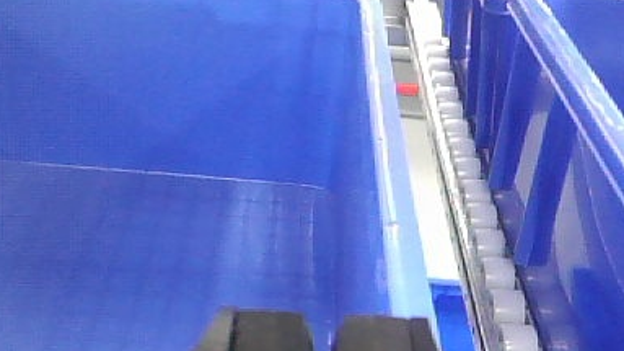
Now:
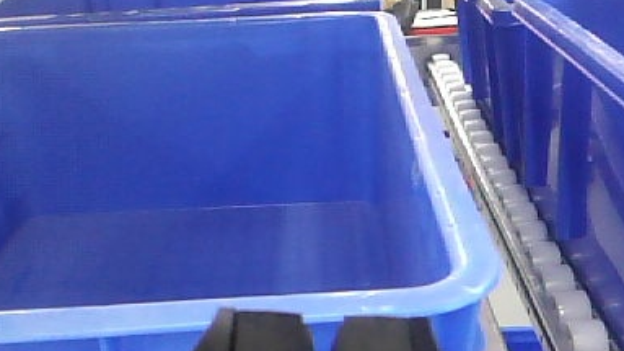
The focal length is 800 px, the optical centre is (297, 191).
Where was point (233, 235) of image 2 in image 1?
[175, 212]
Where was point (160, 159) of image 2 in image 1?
[103, 115]
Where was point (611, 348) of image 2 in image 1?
out of view
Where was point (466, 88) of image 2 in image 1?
[443, 43]
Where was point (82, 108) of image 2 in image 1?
[19, 51]
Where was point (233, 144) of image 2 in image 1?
[186, 110]
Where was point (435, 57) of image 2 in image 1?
out of view
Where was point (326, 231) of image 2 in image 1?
[276, 219]
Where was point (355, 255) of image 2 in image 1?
[303, 255]
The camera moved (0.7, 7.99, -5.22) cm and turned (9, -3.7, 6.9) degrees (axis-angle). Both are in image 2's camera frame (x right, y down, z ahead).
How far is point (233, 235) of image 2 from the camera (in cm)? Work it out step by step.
Same point in image 1: (175, 212)
Lens distortion: small
Corrected for the turn = (175, 212) rotated by (-9, 3.7, -6.9) degrees = (237, 350)
Shift in y = 350 - 235 = 115 px
Pixels from centre = 350 - 191 = 159 px
Depth = (focal length × move down - pixels from centre × move ahead) / shift = (800 × 7.99 - 159 × (-5.22)) / 115 = (6392 - (-829.98)) / 115 = 7221.98 / 115 = 62.8 cm
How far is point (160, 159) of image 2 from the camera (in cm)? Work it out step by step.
Same point in image 1: (103, 115)
Lens distortion: small
Corrected for the turn = (103, 115) rotated by (-9, 3.7, -6.9) degrees = (157, 261)
Shift in y = 261 - 159 = 102 px
Pixels from centre = 261 - 191 = 70 px
Depth = (focal length × move down - pixels from centre × move ahead) / shift = (800 × 7.99 - 70 × (-5.22)) / 102 = (6392 - (-365.4)) / 102 = 6757.4 / 102 = 66.2 cm
